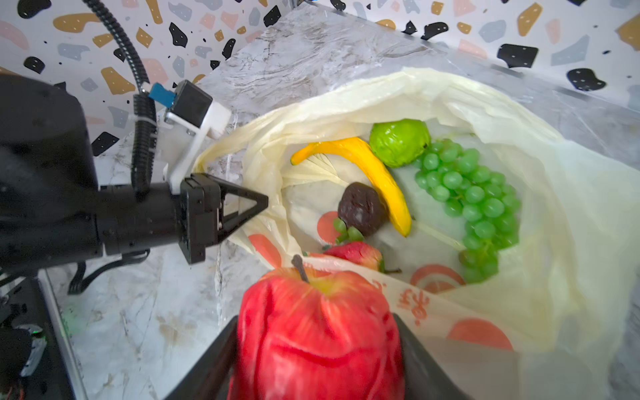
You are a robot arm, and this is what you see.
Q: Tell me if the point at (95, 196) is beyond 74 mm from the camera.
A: Yes
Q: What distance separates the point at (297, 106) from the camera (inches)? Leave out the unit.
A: 8.8
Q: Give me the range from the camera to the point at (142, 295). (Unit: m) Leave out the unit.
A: 0.293
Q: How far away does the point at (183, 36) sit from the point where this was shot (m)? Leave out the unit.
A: 0.480
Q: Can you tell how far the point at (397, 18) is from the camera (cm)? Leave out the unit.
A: 47.3
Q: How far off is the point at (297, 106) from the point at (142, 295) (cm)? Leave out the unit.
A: 29.9
